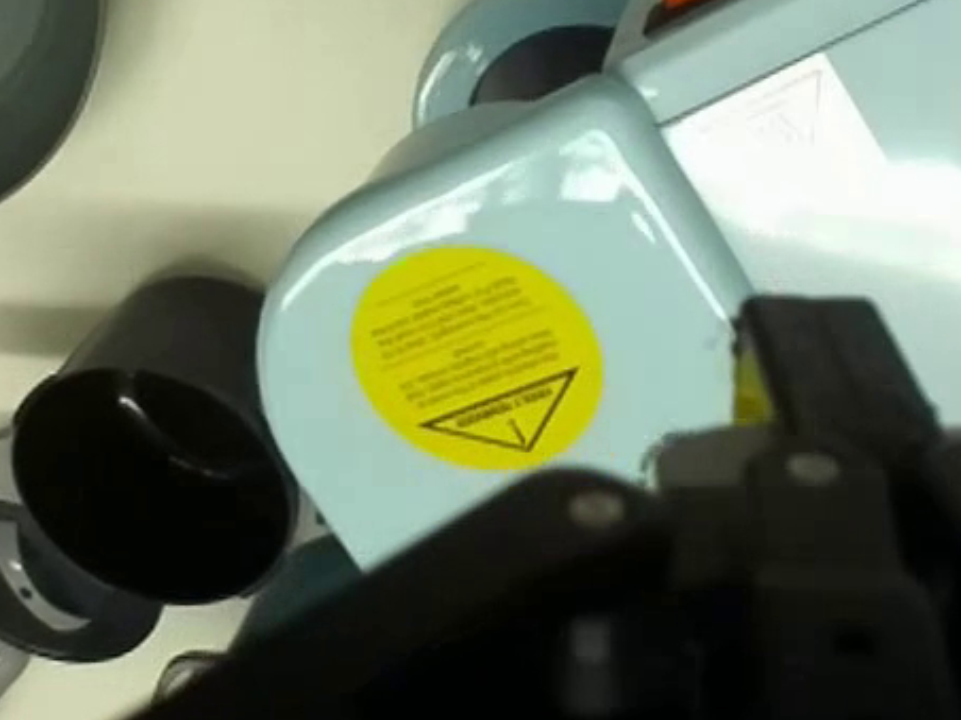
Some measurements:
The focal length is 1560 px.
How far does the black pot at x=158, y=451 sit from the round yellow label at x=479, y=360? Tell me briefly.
About 0.326 m, straight-line.
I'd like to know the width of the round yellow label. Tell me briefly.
Around 0.063 m across.
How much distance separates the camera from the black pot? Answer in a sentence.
The black pot sits about 0.672 m away.
